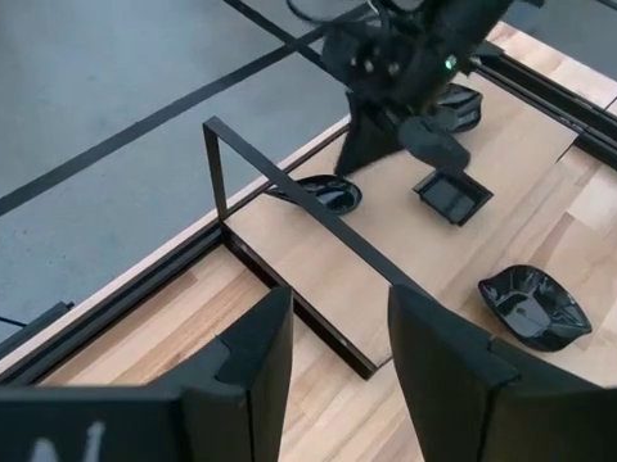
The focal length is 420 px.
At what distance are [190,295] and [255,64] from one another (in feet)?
5.548

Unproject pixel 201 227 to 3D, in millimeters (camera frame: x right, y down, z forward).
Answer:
(-112, -3, 434)

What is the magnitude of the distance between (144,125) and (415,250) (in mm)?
1506

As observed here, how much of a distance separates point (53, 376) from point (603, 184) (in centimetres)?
65.7

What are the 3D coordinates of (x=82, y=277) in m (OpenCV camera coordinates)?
(-0.699, 0.145, 1.275)

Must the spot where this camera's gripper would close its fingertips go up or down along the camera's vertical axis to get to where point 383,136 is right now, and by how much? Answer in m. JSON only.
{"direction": "up", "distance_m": 0.103}

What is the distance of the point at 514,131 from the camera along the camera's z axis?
50.4 centimetres

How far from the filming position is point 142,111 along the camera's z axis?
167.3cm

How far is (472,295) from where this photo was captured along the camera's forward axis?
0.435m

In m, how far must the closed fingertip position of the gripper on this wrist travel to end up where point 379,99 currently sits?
0.271

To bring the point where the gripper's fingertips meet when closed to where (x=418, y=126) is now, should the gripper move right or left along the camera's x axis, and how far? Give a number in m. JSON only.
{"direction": "right", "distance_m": 0.070}

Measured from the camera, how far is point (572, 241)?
0.482 metres

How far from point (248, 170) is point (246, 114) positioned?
321mm

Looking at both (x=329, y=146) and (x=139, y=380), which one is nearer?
(x=139, y=380)

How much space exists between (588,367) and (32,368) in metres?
0.512

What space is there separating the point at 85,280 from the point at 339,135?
110.6 cm

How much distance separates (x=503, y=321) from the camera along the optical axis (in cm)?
39.9

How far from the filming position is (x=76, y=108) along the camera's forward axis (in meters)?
1.651

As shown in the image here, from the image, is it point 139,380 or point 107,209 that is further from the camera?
point 107,209

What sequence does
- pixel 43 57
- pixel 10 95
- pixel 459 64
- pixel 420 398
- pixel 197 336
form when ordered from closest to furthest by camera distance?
pixel 420 398, pixel 459 64, pixel 197 336, pixel 10 95, pixel 43 57

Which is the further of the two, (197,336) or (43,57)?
(43,57)

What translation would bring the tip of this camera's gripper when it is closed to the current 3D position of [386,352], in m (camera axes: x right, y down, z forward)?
(0.056, 0.082, 0.241)

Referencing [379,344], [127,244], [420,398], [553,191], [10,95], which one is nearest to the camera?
[420,398]

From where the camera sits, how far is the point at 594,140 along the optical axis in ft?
1.832

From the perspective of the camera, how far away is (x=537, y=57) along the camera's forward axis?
0.664 meters

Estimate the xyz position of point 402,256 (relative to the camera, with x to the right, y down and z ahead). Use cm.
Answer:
(9.1, 2.4, 40.1)

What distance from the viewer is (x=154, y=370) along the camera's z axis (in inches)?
14.58
